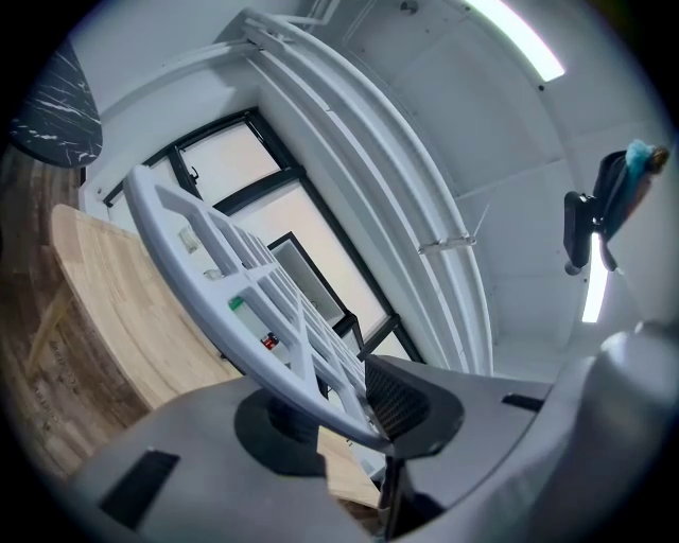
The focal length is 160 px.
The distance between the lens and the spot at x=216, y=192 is 0.97 m.
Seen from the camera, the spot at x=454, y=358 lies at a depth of 1.55 m.
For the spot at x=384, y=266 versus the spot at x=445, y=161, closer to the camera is the spot at x=384, y=266.
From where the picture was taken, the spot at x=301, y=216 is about 1.28 m away.
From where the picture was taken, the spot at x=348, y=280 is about 1.42 m away.
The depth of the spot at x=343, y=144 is 1.03 m.
